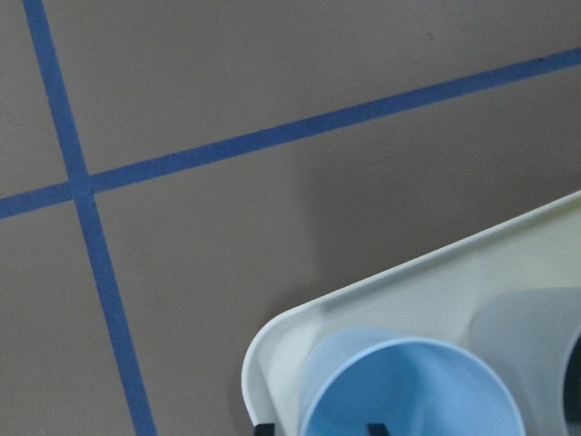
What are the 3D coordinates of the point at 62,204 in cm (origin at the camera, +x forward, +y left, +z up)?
(21.4, 11.6, 0.8)

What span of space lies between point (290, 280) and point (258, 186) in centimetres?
5.2

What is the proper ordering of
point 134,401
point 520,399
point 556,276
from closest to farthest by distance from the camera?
point 520,399 → point 134,401 → point 556,276

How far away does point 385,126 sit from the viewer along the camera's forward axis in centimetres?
23.1

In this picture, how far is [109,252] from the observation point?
0.703ft

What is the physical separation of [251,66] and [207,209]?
8.1cm

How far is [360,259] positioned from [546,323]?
88 millimetres

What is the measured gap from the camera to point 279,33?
23.0cm

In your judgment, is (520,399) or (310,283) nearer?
(520,399)

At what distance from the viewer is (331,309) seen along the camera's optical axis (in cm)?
21.9

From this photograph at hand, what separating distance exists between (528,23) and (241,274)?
0.713 ft

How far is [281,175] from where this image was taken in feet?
0.735

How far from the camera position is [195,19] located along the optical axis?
0.227 metres

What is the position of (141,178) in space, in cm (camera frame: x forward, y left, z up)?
(21.8, 7.7, 2.2)

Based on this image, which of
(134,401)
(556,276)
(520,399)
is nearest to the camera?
(520,399)

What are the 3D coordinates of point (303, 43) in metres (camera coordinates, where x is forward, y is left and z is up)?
(0.231, -0.007, 0.097)

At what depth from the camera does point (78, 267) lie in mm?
212

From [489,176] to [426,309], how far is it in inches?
3.21

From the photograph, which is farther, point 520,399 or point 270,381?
point 270,381

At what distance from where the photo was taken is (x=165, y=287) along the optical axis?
215mm

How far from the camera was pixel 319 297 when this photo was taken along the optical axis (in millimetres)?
212

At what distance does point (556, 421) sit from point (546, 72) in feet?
0.627

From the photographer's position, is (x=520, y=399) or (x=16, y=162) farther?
(x=16, y=162)
